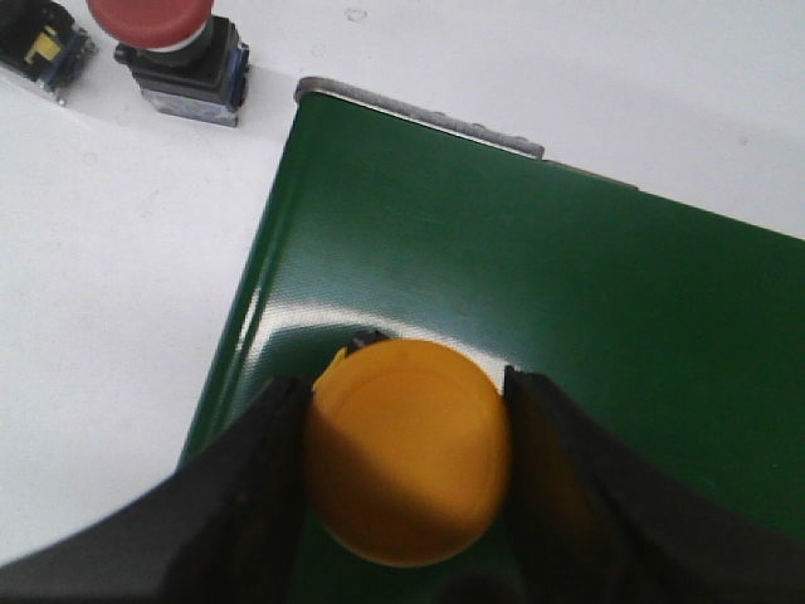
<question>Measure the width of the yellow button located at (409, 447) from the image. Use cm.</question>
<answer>3.7 cm</answer>
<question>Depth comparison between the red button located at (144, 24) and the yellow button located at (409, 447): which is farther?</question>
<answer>the red button</answer>
